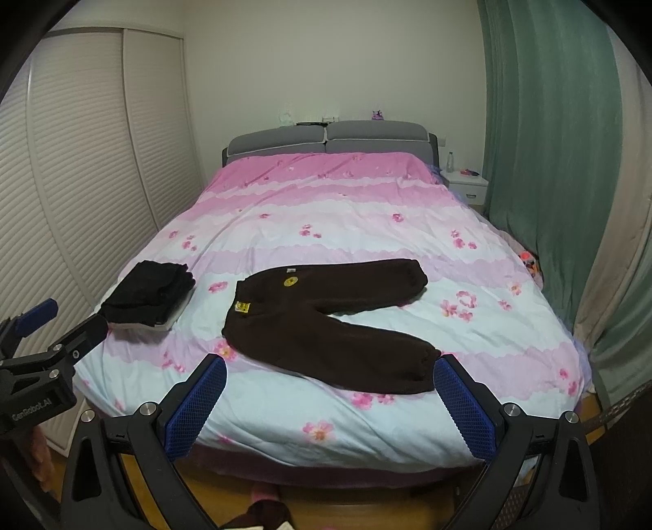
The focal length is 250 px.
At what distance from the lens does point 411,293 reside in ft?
2.155

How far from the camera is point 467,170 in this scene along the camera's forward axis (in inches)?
75.29

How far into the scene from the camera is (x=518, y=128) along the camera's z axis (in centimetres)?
113.2

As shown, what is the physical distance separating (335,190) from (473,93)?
168.2 centimetres

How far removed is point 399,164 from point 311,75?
3.952ft

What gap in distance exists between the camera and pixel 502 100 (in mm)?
1191

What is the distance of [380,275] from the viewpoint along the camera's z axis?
2.294 feet

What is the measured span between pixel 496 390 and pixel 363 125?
1998 millimetres

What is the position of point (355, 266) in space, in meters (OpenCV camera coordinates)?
(0.078, -0.040, 0.726)

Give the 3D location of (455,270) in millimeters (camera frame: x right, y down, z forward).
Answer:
(391, -28, 712)

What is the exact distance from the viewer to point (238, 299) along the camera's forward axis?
680 mm

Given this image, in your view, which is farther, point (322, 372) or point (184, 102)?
point (184, 102)

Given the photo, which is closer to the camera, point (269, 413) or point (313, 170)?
point (269, 413)

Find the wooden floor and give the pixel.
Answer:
[228, 489]

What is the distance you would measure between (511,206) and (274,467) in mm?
2019

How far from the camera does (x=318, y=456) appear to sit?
1.355 ft

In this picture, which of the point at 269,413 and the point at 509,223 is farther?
the point at 509,223

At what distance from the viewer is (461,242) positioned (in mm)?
781
